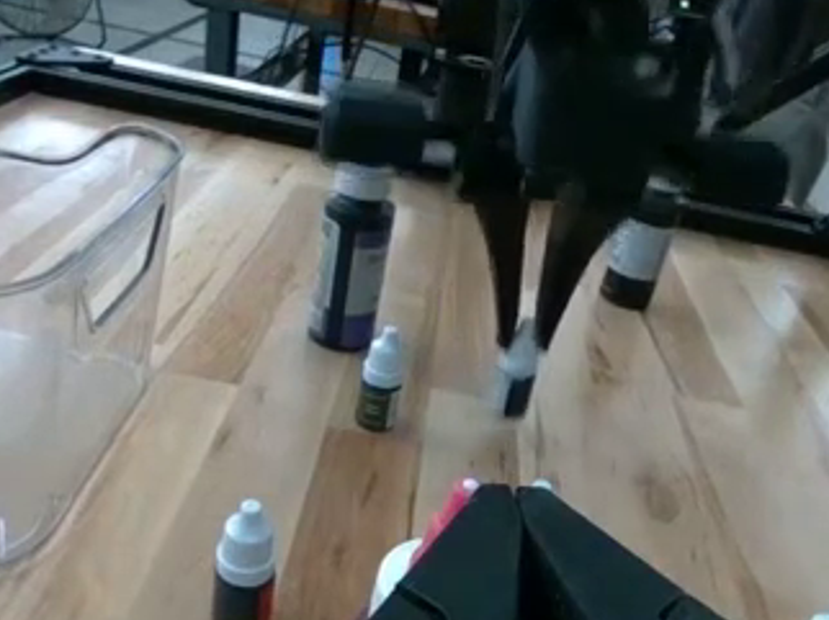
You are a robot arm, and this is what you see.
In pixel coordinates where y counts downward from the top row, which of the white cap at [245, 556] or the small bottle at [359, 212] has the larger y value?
the white cap
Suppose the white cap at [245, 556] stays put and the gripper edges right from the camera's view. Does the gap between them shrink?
no
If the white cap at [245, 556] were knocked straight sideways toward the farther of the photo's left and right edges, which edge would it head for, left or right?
right
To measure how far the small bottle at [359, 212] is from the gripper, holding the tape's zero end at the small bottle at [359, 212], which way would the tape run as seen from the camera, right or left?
right
